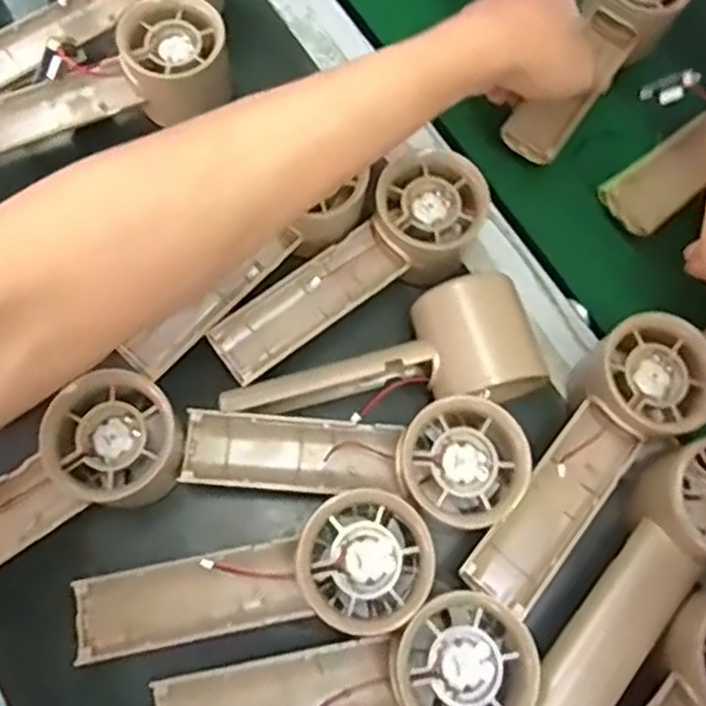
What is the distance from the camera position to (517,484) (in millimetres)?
333

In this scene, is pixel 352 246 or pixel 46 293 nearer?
pixel 46 293

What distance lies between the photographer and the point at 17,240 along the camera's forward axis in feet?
0.786

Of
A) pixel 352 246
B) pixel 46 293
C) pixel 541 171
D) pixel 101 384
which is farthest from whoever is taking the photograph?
pixel 541 171

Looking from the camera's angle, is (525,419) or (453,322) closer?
(453,322)

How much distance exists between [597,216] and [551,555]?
21.5cm

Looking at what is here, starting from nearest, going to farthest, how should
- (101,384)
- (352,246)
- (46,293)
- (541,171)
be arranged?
(46,293) → (101,384) → (352,246) → (541,171)

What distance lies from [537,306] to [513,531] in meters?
0.127

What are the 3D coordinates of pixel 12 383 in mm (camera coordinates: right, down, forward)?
(-115, 10, 249)

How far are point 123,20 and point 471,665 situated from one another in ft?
1.182

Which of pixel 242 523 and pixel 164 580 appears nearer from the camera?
pixel 164 580

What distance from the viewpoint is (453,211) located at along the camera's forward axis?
1.224 feet

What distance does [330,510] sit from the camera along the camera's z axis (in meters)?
0.323

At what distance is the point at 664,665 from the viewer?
0.337 meters

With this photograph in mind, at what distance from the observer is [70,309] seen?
0.254 m

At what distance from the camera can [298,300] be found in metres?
0.379

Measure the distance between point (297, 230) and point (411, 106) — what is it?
0.101 meters

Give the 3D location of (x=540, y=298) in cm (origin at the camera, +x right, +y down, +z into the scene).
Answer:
(10.5, -3.1, 41.1)

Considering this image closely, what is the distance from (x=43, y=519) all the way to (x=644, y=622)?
274mm

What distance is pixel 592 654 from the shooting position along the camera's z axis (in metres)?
0.332

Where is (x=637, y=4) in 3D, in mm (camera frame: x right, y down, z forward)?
(172, -211, 426)

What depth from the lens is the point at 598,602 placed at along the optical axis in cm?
34.2

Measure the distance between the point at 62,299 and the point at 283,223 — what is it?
0.308 feet
